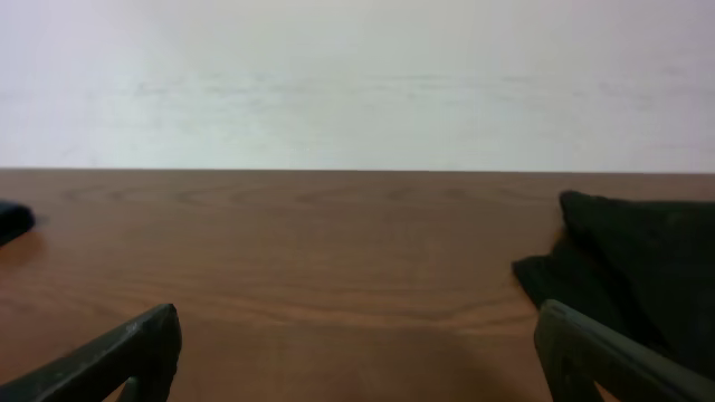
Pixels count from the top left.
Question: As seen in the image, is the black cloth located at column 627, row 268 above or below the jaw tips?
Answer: above

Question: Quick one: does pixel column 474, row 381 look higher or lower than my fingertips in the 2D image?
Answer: lower

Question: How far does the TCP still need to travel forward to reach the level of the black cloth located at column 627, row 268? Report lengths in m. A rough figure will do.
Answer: 0.21 metres

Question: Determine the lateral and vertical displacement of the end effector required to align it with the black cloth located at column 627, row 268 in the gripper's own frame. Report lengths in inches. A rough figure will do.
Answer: right: 10 inches, down: 5 inches

